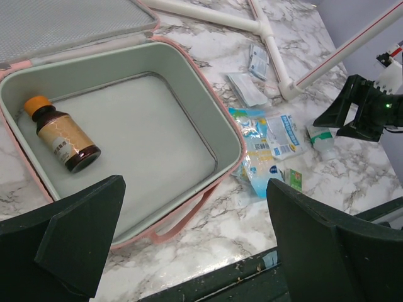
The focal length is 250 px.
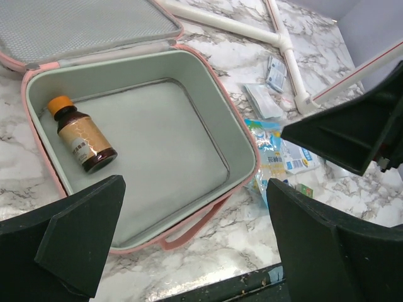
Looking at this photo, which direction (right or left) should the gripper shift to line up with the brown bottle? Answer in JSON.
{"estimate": "left"}
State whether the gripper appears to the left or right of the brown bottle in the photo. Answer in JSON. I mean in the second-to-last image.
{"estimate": "right"}
